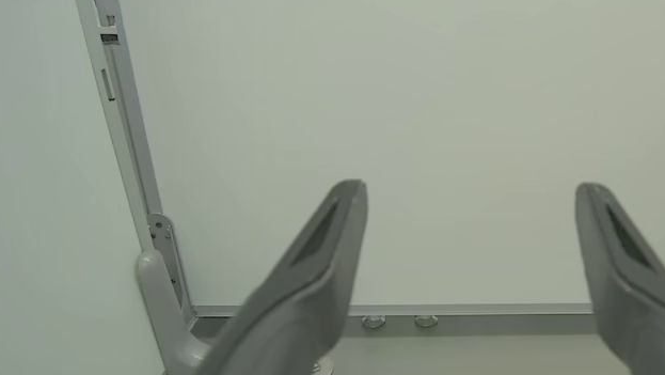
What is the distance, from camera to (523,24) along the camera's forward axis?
571 mm

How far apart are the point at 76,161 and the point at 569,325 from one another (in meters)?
0.70

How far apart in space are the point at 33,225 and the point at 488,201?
1.590 ft

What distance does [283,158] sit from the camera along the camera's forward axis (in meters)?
0.69

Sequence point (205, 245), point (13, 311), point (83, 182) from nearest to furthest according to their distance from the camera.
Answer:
point (13, 311) < point (83, 182) < point (205, 245)

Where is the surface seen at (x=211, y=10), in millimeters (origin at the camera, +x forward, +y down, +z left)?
(625, -199, 132)

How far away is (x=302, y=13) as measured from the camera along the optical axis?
23.99 inches

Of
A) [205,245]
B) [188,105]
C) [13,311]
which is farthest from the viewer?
[205,245]

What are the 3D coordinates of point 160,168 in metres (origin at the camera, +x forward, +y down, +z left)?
(0.725, -0.025, 0.211)

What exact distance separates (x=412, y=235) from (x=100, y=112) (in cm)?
38.9

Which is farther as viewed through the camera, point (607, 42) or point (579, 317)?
point (579, 317)

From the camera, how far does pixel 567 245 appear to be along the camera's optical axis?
68.4 cm

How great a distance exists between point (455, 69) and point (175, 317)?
0.45 metres

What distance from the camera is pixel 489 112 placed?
24.54 inches

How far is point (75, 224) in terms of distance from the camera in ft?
1.77

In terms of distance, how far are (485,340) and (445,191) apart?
0.27 m

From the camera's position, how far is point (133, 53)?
66.2 centimetres

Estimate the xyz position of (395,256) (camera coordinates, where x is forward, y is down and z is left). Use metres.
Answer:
(0.734, 0.097, -0.089)

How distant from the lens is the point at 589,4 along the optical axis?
0.55 meters

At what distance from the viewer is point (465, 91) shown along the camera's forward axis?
0.62m

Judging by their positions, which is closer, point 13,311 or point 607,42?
point 13,311

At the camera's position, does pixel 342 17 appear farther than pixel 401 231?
No

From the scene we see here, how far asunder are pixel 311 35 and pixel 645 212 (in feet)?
1.62
